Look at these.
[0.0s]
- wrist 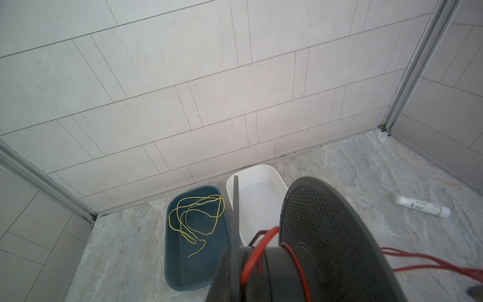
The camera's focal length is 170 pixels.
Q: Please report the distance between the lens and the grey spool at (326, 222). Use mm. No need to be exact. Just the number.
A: 108
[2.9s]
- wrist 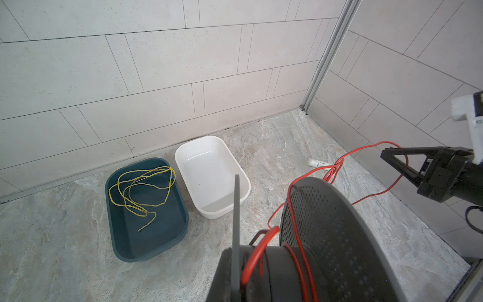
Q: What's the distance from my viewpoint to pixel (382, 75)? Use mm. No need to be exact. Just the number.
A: 561
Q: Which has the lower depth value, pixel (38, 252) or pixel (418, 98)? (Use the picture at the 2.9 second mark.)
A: pixel (38, 252)
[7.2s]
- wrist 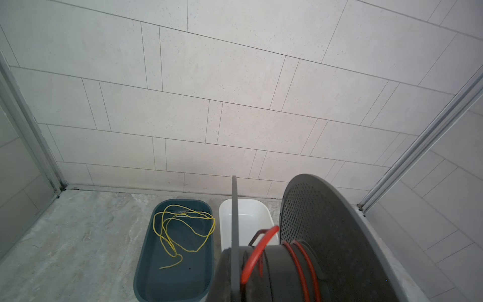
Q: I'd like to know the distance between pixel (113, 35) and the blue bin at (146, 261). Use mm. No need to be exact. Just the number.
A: 479
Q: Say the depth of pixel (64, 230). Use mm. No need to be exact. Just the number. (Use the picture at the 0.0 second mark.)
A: 541
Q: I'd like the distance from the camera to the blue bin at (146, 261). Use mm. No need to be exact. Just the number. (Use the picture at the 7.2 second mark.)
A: 397
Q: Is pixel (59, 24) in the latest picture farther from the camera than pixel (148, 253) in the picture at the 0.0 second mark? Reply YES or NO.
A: NO
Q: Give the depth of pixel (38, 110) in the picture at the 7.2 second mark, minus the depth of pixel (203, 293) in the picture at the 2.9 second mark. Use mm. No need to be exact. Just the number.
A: 62
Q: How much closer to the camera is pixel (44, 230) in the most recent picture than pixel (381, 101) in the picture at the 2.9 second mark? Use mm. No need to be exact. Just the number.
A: 151
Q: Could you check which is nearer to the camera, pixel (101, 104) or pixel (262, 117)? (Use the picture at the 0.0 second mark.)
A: pixel (101, 104)
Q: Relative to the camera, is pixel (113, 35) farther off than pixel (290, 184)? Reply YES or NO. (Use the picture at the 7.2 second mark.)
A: YES
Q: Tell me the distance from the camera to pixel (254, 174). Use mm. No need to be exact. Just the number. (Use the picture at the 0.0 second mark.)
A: 557
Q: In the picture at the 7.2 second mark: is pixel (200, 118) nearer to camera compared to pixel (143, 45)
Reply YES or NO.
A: NO
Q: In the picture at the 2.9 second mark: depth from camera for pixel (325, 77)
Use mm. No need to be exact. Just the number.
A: 731
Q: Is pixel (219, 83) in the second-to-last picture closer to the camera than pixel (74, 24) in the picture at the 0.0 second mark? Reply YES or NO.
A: NO
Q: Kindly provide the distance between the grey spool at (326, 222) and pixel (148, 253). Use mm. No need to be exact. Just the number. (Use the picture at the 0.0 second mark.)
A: 527
